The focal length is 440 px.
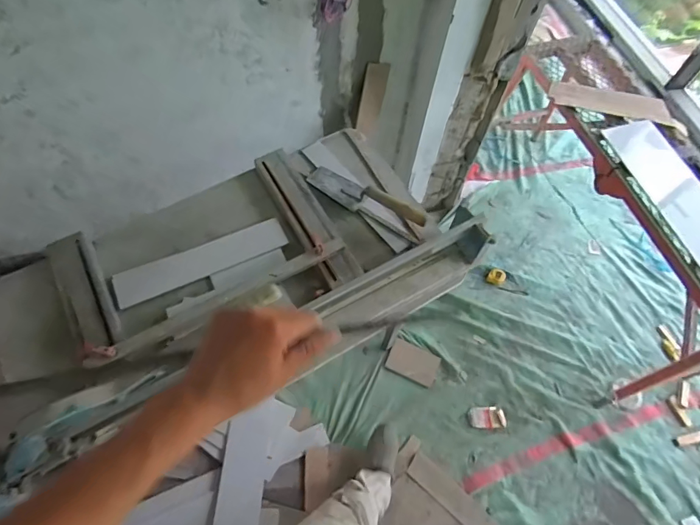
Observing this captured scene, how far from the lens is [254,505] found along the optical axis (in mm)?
1373

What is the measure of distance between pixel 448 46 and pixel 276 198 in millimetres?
620

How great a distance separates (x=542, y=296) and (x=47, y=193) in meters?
1.841

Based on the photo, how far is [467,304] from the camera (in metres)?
1.732

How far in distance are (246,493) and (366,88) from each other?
1.343m

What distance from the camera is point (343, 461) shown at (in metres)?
1.443

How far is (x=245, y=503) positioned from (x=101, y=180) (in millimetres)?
1139

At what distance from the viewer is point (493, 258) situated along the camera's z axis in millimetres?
1851

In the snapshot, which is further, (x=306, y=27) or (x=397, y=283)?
(x=306, y=27)

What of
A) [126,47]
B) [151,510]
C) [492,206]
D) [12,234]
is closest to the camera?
[126,47]

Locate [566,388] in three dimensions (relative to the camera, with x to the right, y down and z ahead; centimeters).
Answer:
(79.4, 46.1, 160.1)

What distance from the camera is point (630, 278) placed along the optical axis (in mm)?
1839

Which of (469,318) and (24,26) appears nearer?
(24,26)

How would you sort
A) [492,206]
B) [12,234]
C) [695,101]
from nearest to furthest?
[12,234] → [492,206] → [695,101]

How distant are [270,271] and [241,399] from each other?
23.39 inches

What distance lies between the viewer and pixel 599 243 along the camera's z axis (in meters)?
1.917

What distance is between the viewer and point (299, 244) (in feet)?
3.425

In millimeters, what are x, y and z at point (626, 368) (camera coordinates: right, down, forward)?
(1063, 408, 1675)

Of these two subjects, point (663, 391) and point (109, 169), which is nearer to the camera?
point (109, 169)

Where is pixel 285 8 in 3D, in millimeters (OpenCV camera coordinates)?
(-167, -654, 1122)

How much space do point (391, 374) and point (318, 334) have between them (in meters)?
1.226

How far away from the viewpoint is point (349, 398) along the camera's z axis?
1.560 metres

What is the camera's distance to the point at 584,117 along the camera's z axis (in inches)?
57.57
